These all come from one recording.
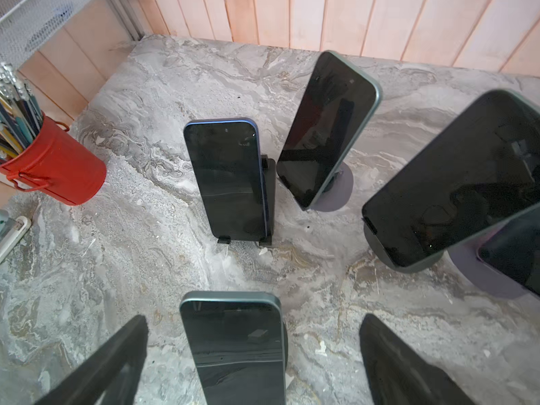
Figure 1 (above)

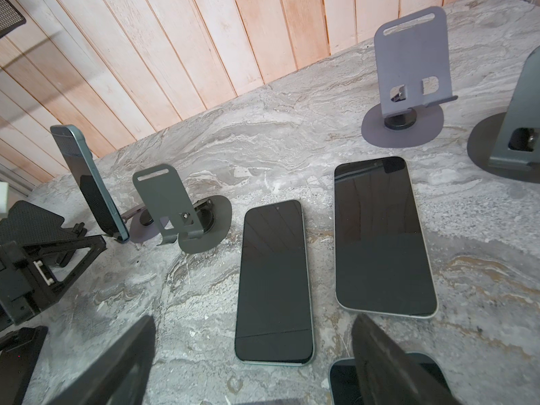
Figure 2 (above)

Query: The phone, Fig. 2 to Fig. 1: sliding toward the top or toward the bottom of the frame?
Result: toward the top
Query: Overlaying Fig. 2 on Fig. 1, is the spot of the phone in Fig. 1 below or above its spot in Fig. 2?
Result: above
